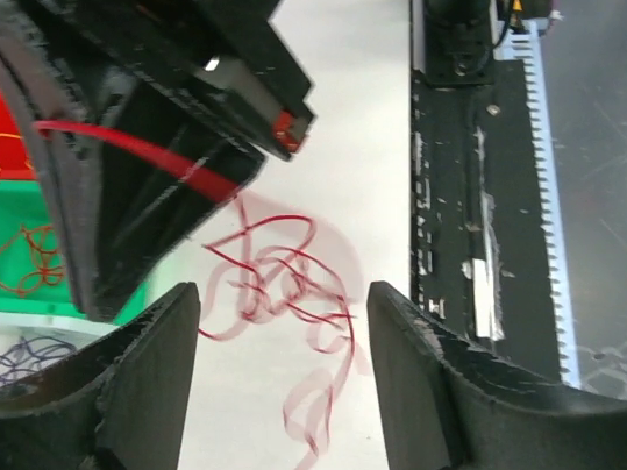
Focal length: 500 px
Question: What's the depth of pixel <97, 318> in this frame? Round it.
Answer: 17 centimetres

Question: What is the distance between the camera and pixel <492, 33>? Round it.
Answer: 54 centimetres

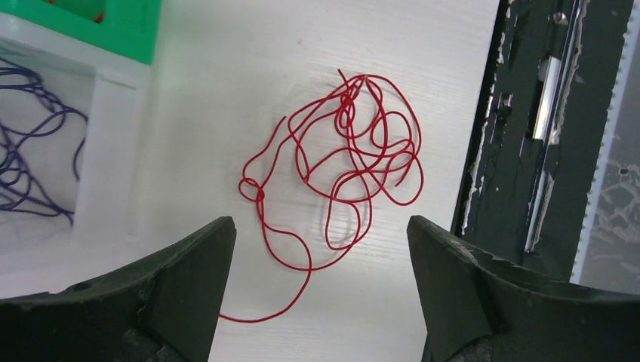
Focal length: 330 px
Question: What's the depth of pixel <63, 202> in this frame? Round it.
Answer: 22 centimetres

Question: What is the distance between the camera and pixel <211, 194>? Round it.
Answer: 24 centimetres

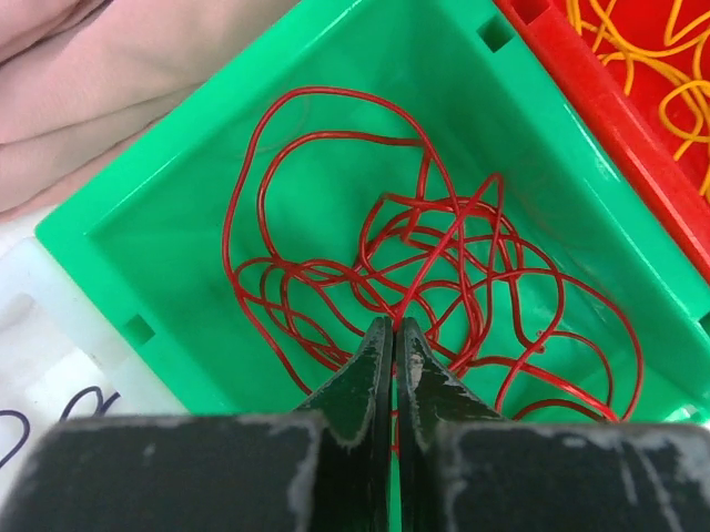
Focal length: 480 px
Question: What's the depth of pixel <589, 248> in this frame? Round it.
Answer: 13 centimetres

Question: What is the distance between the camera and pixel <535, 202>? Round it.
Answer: 14 centimetres

